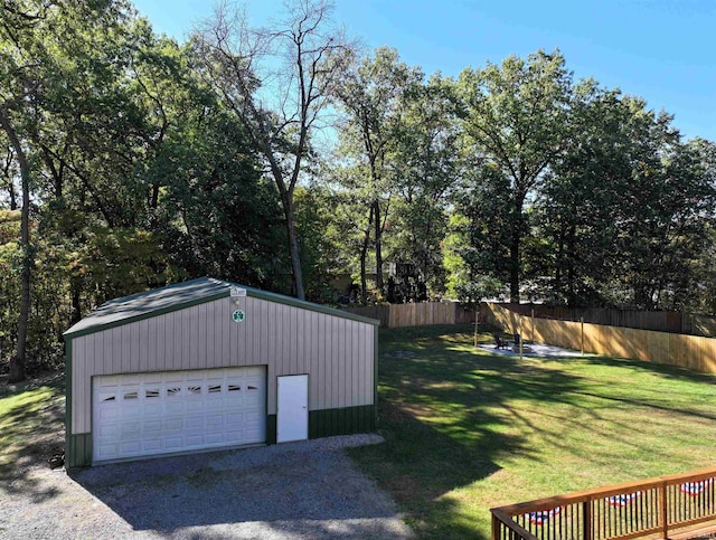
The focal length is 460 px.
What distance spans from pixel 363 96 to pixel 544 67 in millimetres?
12256

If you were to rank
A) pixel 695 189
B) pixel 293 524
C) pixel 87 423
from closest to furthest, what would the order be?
1. pixel 293 524
2. pixel 87 423
3. pixel 695 189

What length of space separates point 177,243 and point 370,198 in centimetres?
1163

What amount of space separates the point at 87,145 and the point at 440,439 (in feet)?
61.6

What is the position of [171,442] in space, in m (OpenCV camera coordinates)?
(-3.73, 3.45, 9.27)

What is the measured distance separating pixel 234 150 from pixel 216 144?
808 mm

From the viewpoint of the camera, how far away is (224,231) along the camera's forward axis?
21609 millimetres

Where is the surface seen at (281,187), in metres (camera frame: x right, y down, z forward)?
(-3.78, -4.09, 22.84)

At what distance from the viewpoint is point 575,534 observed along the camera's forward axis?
6.41 metres

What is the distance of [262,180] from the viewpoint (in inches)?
925

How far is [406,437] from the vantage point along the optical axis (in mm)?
10484

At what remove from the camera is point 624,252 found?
2950 cm

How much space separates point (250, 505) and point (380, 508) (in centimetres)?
203

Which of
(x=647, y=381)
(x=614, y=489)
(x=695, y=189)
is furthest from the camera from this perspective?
(x=695, y=189)

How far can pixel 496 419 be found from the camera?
11859 mm

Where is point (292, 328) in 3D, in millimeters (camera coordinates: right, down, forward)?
(-1429, 1270, 10102)

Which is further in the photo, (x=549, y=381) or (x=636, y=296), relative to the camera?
(x=636, y=296)

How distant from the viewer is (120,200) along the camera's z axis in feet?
75.0

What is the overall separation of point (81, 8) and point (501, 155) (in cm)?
2494

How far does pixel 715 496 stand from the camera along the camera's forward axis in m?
5.80

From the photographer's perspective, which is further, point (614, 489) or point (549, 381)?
point (549, 381)

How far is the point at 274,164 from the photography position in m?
22.5

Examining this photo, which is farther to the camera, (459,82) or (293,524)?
(459,82)
